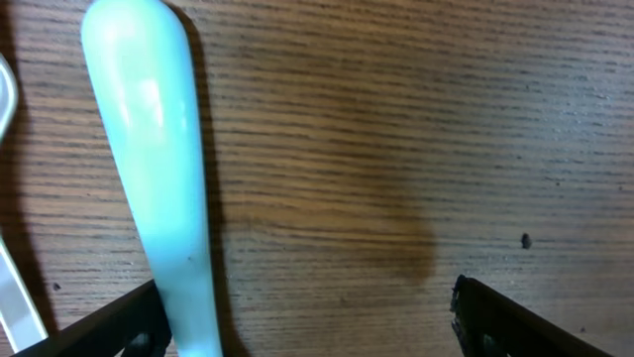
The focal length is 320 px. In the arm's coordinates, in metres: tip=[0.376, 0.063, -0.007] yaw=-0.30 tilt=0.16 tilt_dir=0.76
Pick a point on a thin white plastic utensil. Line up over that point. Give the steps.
Thin white plastic utensil: pixel (21, 320)
Going straight down, the gripper lands at: (312, 280)
Error right in the image ~ -0.088 m
Error up in the image ~ -0.009 m
Image right, in the arm's axes = (cos(yaw), sin(yaw)) = (cos(-0.30), sin(-0.30)) = (0.955, -0.296)
Image up, in the arm's axes = (-sin(yaw), cos(yaw)) = (0.296, 0.955)
Move = error right * image right + error up * image up = -0.088 * (0.955, -0.296) + (-0.009) * (0.296, 0.955) = (-0.087, 0.017) m
New position = tip + move = (0.376, 0.063) + (-0.087, 0.017) = (0.289, 0.080) m
Length of the move = sqrt((-0.087)**2 + 0.017**2) = 0.089 m
Lined up already (within 0.02 m)? 0.089 >= 0.02, so no
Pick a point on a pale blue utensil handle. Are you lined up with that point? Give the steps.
Pale blue utensil handle: pixel (133, 33)
Going straight down, the gripper lands at: (312, 280)
Error right in the image ~ -0.038 m
Error up in the image ~ 0.069 m
Image right, in the arm's axes = (cos(yaw), sin(yaw)) = (cos(-0.30), sin(-0.30)) = (0.955, -0.296)
Image up, in the arm's axes = (-sin(yaw), cos(yaw)) = (0.296, 0.955)
Move = error right * image right + error up * image up = -0.038 * (0.955, -0.296) + 0.069 * (0.296, 0.955) = (-0.016, 0.077) m
New position = tip + move = (0.376, 0.063) + (-0.016, 0.077) = (0.360, 0.140) m
Length of the move = sqrt((-0.016)**2 + 0.077**2) = 0.079 m
Lined up (within 0.02 m)? 0.079 >= 0.02, so no
